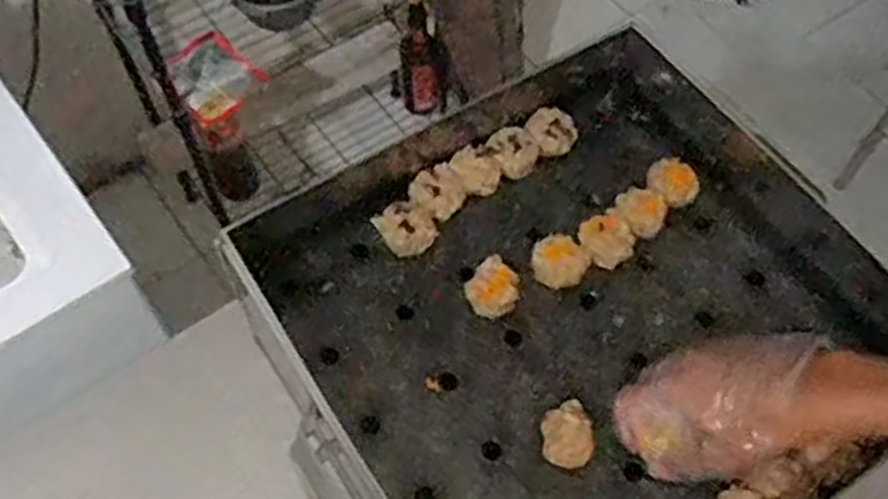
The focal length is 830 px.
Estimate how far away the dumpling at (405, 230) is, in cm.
67.5
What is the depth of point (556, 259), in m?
0.663
